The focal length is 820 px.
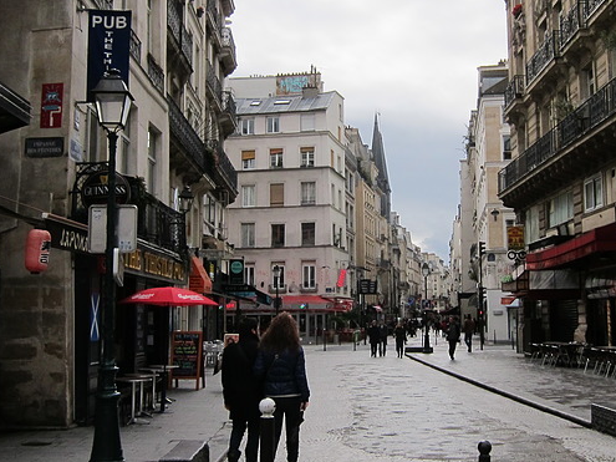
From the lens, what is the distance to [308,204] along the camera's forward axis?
6689 centimetres

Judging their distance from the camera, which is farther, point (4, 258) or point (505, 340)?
point (505, 340)

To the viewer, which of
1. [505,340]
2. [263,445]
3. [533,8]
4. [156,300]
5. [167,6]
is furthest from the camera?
[505,340]

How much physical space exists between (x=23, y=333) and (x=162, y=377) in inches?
134

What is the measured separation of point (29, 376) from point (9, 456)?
2.80 m

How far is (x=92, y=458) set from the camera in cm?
909

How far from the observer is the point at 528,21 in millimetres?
37290

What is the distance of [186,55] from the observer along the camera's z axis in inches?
1078

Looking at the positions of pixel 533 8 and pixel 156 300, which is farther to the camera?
pixel 533 8

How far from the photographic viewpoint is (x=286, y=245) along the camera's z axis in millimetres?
66554

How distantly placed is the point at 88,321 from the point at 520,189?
26441 millimetres

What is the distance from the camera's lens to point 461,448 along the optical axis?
1062cm

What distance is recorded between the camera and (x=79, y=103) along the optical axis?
13.8 metres

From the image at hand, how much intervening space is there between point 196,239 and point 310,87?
138 ft

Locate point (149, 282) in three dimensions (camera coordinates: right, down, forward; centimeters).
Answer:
(-373, 121, 1980)

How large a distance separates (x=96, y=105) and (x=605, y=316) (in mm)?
22086

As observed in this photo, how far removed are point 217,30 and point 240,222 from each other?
30.7 metres

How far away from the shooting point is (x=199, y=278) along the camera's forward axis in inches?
998

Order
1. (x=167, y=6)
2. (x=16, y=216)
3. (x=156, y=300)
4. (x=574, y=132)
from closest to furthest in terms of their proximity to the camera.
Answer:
(x=16, y=216), (x=156, y=300), (x=167, y=6), (x=574, y=132)

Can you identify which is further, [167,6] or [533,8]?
[533,8]

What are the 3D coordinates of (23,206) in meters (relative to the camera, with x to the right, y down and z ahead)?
(-4.17, -0.37, 12.37)

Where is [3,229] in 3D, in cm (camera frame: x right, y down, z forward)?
(-484, -2, 1345)

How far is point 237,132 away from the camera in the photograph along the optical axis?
68.6 m
